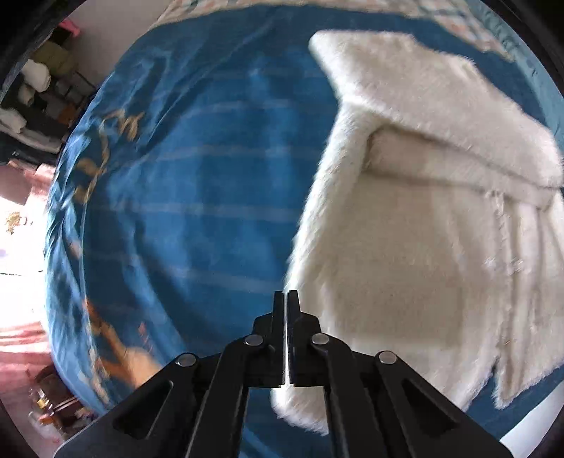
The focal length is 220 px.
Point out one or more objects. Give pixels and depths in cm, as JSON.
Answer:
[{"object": "white fleece garment", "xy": [416, 225], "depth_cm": 15.2}]

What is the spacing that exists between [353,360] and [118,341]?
0.26 meters

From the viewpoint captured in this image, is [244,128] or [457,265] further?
[244,128]

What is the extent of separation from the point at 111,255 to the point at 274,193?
204 millimetres

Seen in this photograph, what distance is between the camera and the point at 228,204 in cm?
18.5

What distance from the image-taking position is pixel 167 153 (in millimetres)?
204

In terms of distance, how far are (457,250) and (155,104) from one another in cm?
39.9

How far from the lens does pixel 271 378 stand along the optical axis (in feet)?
0.20

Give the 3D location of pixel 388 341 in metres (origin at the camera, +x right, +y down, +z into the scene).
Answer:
(0.080, 0.079, 0.136)

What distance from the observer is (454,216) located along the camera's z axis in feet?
0.48

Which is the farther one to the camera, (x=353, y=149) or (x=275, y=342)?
(x=353, y=149)

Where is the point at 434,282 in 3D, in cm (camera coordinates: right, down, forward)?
(12.2, 3.5, 14.0)

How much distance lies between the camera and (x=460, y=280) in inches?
5.38

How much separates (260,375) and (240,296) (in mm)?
111

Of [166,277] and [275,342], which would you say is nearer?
[275,342]

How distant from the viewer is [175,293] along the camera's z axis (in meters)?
0.18

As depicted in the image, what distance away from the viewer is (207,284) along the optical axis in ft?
0.57

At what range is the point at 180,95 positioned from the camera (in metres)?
0.21
